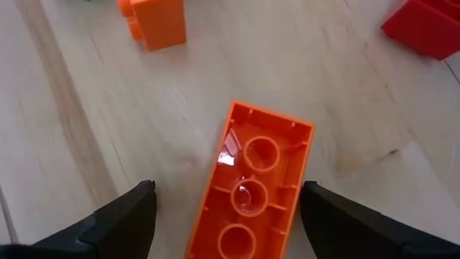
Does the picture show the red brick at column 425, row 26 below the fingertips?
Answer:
no
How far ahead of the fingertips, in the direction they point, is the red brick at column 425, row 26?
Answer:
~2.3 cm
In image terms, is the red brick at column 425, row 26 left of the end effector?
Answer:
no
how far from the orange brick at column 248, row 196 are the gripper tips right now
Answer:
~1.9 cm
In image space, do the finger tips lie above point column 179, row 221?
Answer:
yes
